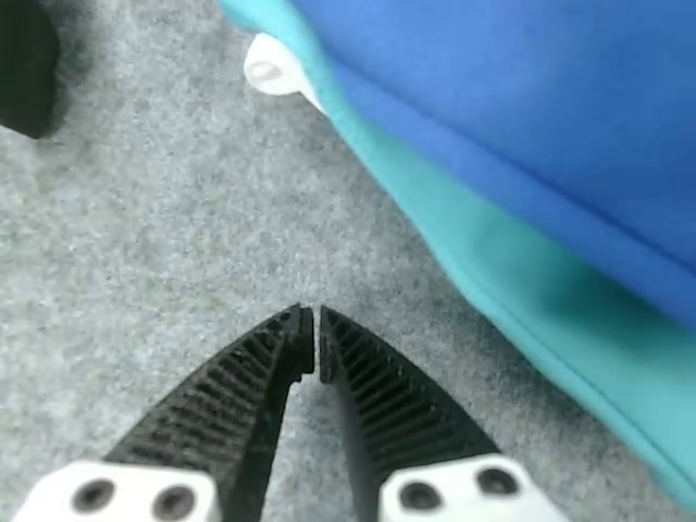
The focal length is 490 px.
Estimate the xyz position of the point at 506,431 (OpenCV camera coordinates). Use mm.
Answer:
(44, 47, 133)

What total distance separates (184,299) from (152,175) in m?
0.035

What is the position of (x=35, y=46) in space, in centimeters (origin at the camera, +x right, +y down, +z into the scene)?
(-7.9, -5.4, 12.8)

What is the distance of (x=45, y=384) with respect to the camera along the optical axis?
0.131m

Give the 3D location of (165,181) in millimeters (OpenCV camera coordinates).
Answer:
(-48, -20, 135)

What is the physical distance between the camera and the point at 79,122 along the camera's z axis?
136 millimetres

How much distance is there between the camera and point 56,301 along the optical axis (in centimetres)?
13.3

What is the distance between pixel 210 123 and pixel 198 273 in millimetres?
41

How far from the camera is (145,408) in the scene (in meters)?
0.131

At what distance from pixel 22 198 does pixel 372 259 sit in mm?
97

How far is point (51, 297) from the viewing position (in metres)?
0.133

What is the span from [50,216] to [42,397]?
0.048 meters

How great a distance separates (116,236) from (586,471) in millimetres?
141

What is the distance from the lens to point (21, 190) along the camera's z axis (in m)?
0.135

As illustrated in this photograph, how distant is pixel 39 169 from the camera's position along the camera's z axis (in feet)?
0.444

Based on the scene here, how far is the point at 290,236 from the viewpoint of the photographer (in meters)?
0.134

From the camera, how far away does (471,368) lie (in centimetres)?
13.3

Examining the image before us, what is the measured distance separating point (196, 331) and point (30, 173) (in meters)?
0.063
